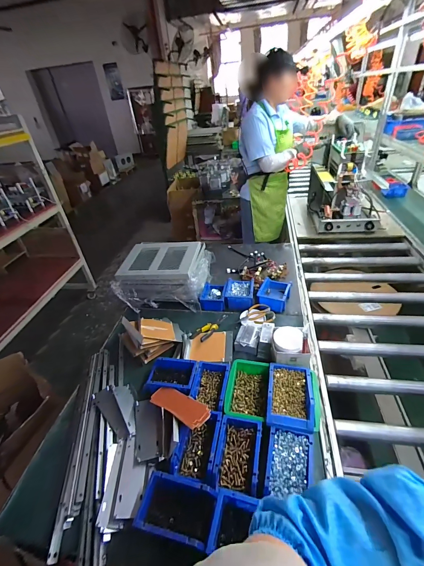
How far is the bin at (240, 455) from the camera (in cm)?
65.3
